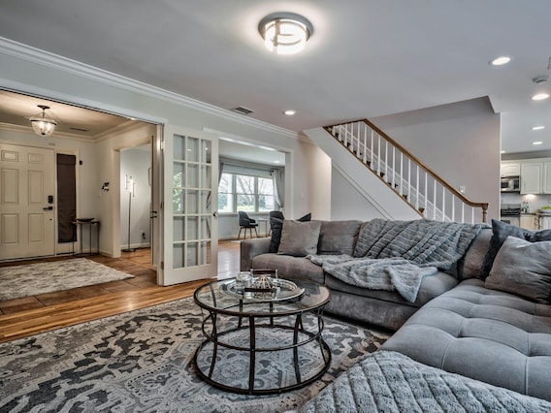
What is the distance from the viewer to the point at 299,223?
143 inches

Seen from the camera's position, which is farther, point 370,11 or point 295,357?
point 370,11

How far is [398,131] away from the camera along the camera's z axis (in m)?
5.73

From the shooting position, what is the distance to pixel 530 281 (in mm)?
1821

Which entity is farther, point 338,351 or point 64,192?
point 64,192

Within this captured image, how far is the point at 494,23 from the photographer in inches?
89.4

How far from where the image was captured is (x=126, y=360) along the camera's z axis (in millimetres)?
2006

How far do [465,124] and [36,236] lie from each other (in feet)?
25.7

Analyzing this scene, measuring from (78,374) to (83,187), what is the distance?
219 inches

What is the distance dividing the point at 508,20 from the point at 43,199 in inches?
288

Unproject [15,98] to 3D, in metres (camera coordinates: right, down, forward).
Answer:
(-3.43, -1.43, 4.21)

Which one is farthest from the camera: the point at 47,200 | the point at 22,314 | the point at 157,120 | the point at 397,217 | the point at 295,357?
the point at 47,200

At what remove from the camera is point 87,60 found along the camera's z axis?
3065mm

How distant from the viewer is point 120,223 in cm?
643

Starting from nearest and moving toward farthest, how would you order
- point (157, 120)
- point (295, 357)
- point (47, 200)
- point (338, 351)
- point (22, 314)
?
point (295, 357) → point (338, 351) → point (22, 314) → point (157, 120) → point (47, 200)

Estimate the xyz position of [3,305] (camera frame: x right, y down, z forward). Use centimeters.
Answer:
(-271, 99, 320)

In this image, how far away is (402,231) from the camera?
118 inches

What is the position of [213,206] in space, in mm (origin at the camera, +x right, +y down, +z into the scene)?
(-882, -7, 4507)

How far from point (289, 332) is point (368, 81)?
2.73 metres

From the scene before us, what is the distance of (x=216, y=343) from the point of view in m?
1.73

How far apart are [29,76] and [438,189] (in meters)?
5.26

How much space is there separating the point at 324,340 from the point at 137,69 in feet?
10.3

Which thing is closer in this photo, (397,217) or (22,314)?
(22,314)
